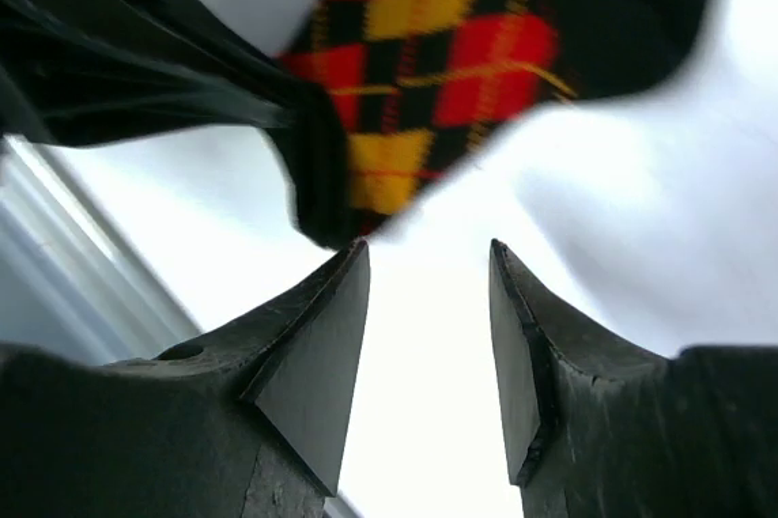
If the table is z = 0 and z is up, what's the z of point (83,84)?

approximately 7.0cm

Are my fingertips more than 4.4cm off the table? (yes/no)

yes

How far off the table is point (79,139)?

approximately 6.7cm

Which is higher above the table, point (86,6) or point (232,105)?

point (86,6)

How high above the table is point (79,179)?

approximately 0.0cm

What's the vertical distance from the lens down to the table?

approximately 18.0cm

